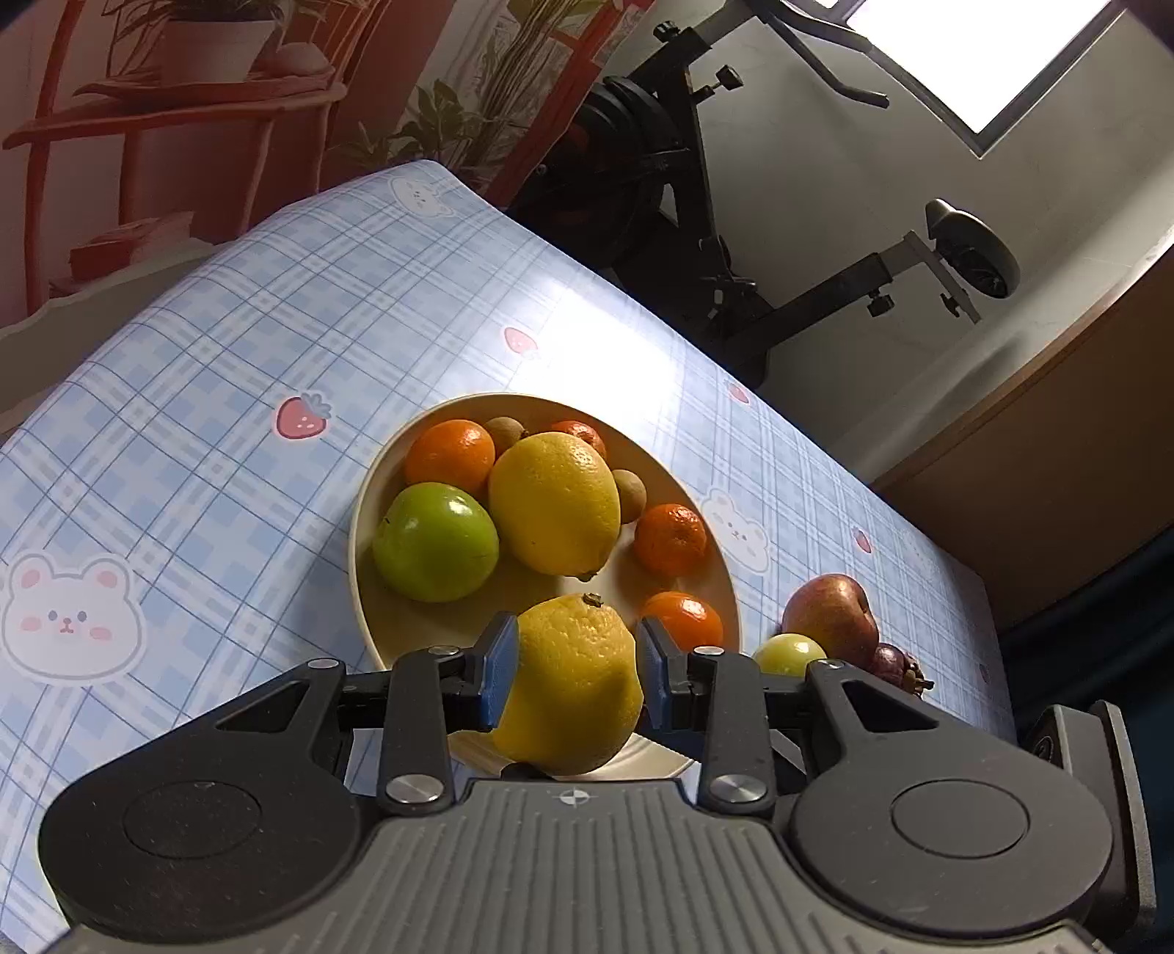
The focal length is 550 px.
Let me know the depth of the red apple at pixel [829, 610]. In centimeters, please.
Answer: Approximately 28.7 centimeters.
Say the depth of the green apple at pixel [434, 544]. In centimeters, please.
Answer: Approximately 18.7 centimeters.
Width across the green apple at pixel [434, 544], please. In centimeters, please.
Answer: Approximately 4.4 centimeters.
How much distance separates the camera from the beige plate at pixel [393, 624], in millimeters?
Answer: Approximately 190 millimeters.
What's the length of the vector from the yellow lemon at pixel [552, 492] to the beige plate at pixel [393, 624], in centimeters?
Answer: Approximately 8.0 centimeters.
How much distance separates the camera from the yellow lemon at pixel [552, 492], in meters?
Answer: Approximately 0.216 meters.
